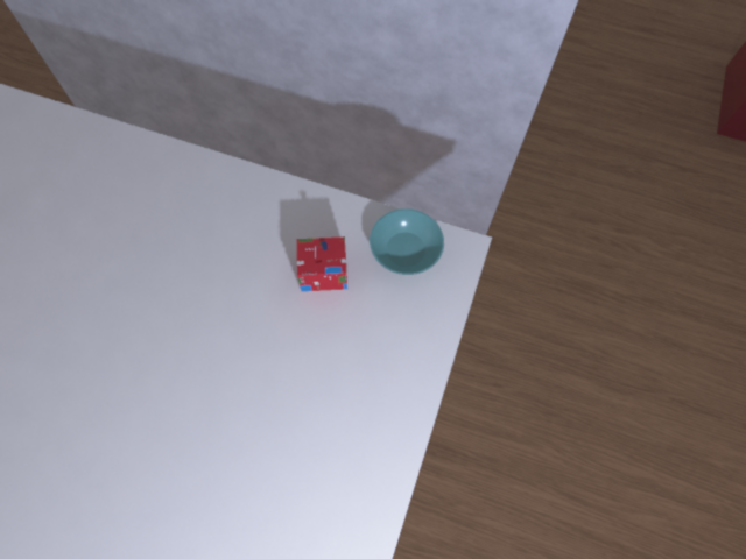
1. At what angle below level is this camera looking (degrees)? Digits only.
66
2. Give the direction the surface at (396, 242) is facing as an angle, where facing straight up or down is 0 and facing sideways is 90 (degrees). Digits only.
1
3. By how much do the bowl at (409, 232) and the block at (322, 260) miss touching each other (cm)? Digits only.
3.8
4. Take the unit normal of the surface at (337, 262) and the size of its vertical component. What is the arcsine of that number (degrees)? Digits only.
90
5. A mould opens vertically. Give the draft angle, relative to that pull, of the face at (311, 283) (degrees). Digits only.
0
